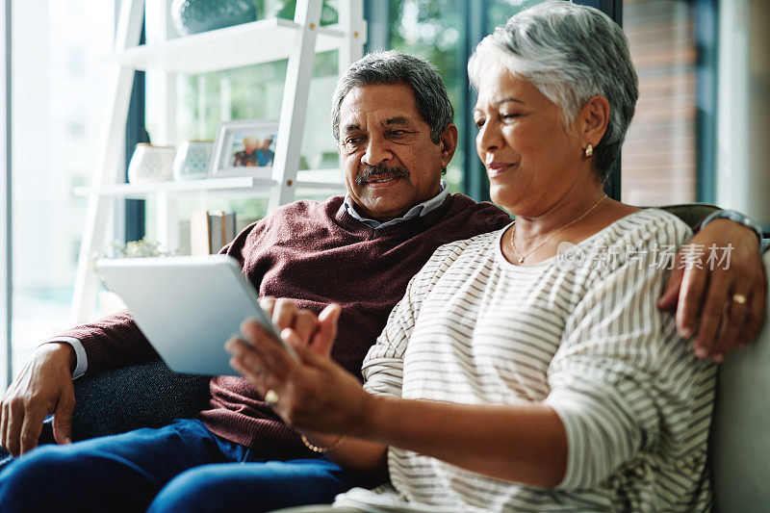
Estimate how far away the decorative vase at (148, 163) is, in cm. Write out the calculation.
Edges: (129, 163), (174, 163)
True size ≈ 15.2 cm
Size in pixels = 174 - 129 = 45 px
Focal length ≈ 750 px
Distance = focal length × true size / size in pixels = 750 × 15.2 / 45 = 253.3 cm
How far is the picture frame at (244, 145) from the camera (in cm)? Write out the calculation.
Edges: (214, 148), (275, 148)
True size ≈ 19.3 cm
Size in pixels = 275 - 214 = 61 px
Distance = focal length × true size / size in pixels = 750 × 19.3 / 61 = 237.3 cm
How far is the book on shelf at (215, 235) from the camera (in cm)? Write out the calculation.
Edges: (189, 232), (236, 232)
True size ≈ 14.7 cm
Size in pixels = 236 - 189 = 47 px
Distance = focal length × true size / size in pixels = 750 × 14.7 / 47 = 234.6 cm
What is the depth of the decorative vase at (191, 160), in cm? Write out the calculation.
Edges: (174, 160), (212, 160)
True size ≈ 12.4 cm
Size in pixels = 212 - 174 = 38 px
Distance = focal length × true size / size in pixels = 750 × 12.4 / 38 = 244.7 cm
